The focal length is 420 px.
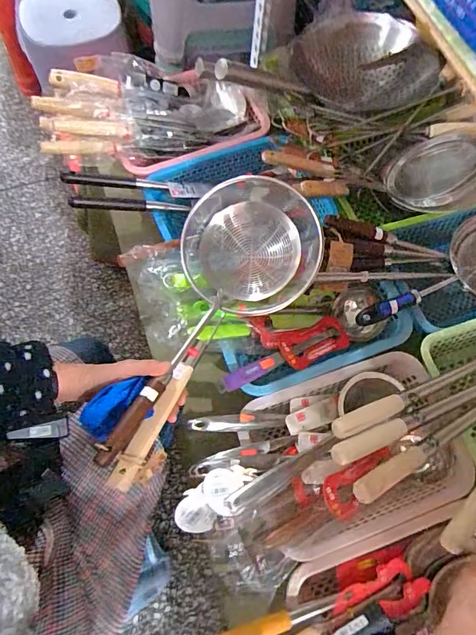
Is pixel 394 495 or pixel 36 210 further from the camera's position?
pixel 36 210

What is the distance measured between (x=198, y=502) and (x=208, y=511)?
1.6 centimetres

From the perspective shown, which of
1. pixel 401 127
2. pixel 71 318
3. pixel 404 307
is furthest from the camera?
pixel 71 318

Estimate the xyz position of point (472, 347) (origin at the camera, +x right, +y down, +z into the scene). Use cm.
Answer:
(41.8, 5.4, 75.4)

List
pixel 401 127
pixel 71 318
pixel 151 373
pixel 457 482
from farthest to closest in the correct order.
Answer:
pixel 71 318
pixel 401 127
pixel 457 482
pixel 151 373

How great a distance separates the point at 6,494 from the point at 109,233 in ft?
3.132

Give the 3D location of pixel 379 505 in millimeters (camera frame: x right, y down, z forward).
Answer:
(200, 266, 601)

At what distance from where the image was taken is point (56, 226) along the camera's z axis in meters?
1.297

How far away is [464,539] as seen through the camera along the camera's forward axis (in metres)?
0.518

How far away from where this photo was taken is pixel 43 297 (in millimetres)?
1218

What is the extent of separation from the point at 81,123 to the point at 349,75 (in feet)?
1.787

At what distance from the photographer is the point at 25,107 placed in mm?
1458

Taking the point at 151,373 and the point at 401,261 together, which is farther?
the point at 401,261

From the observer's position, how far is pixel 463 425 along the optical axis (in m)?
0.597

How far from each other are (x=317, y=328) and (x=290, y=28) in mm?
667

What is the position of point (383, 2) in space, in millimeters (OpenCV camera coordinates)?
(307, -666, 897)

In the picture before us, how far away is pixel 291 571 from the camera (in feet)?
1.765

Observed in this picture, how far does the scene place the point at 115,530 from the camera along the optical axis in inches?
20.53

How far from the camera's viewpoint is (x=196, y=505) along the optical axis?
1.765ft

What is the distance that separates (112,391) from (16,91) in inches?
57.16

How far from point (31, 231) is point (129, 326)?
0.439 meters

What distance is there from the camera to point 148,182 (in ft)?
2.456

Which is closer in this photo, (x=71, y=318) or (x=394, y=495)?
(x=394, y=495)
